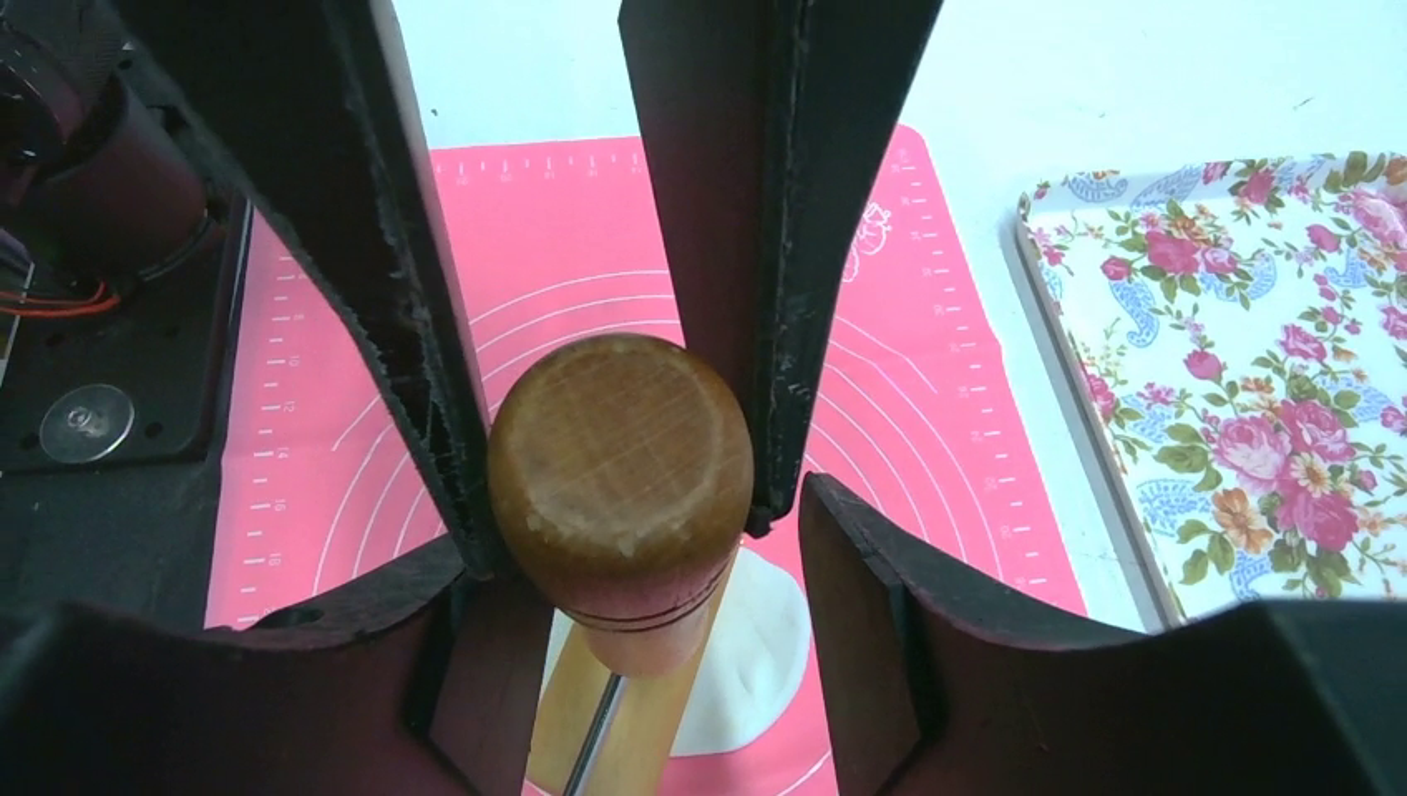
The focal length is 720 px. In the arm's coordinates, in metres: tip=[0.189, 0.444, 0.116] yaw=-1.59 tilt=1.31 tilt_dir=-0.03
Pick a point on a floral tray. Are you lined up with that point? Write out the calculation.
Floral tray: pixel (1223, 266)
Where the gripper would land if lowered straight down: (683, 484)
Error right in the image ≈ 0.249 m
Error up in the image ≈ 0.144 m
Image right, in the arm's axes = (cos(yaw), sin(yaw)) = (cos(-1.59), sin(-1.59)) = (-0.019, -1.000)
Image up, in the arm's axes = (-sin(yaw), cos(yaw)) = (1.000, -0.019)
Move = error right × image right + error up × image up = 0.249 × (-0.019, -1.000) + 0.144 × (1.000, -0.019) = (0.139, -0.252) m
Target = tip + move = (0.189, 0.444) + (0.139, -0.252) = (0.328, 0.192) m
Length of the move = √(0.139² + (-0.252)²) = 0.288 m
Lined up (within 0.02 m)? 0.288 ≥ 0.02, so no
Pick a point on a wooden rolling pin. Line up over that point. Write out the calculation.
Wooden rolling pin: pixel (618, 438)
Where the gripper would land if lowered straight down: (683, 484)
Error right in the image ≈ -0.010 m
Error up in the image ≈ -0.022 m (measured parallel to the ground, though from here the point appears above the landing spot)
Image right, in the arm's axes = (cos(yaw), sin(yaw)) = (cos(-1.59), sin(-1.59)) = (-0.019, -1.000)
Image up, in the arm's axes = (-sin(yaw), cos(yaw)) = (1.000, -0.019)
Move = error right × image right + error up × image up = -0.010 × (-0.019, -1.000) + (-0.022) × (1.000, -0.019) = (-0.022, 0.010) m
Target = tip + move = (0.189, 0.444) + (-0.022, 0.010) = (0.167, 0.454) m
Length of the move = √((-0.022)² + 0.010²) = 0.024 m
Lined up to begin with (within 0.02 m)? 0.024 ≥ 0.02, so no
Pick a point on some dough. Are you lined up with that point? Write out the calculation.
Dough: pixel (759, 642)
Where the gripper would land if lowered straight down: (683, 484)
Error right in the image ≈ 0.030 m
Error up in the image ≈ -0.018 m
Image right, in the arm's axes = (cos(yaw), sin(yaw)) = (cos(-1.59), sin(-1.59)) = (-0.019, -1.000)
Image up, in the arm's axes = (-sin(yaw), cos(yaw)) = (1.000, -0.019)
Move = error right × image right + error up × image up = 0.030 × (-0.019, -1.000) + (-0.018) × (1.000, -0.019) = (-0.019, -0.030) m
Target = tip + move = (0.189, 0.444) + (-0.019, -0.030) = (0.170, 0.414) m
Length of the move = √((-0.019)² + (-0.030)²) = 0.036 m
Lined up (within 0.02 m)? 0.036 ≥ 0.02, so no
